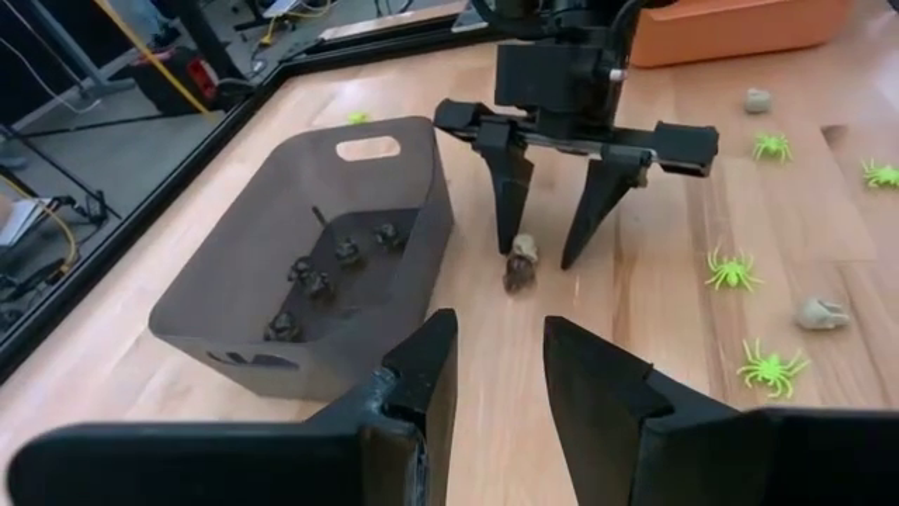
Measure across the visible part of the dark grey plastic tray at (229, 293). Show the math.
Physical size ≈ 21.4 cm
Edge pixels: (236, 382), (431, 126)
Apparent size = sqrt((431 - 236)^2 + (382 - 126)^2) = 322 px
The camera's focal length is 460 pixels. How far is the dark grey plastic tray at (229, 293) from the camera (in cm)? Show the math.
Depth = focal length * physical size / apparent size = 460 * 21.4 / 322 = 30.6 cm
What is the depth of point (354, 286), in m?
0.35
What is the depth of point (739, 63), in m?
0.41
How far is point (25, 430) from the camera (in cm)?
34.2
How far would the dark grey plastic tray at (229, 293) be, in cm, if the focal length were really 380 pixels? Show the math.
Depth = focal length * physical size / apparent size = 380 * 21.4 / 322 = 25.3 cm
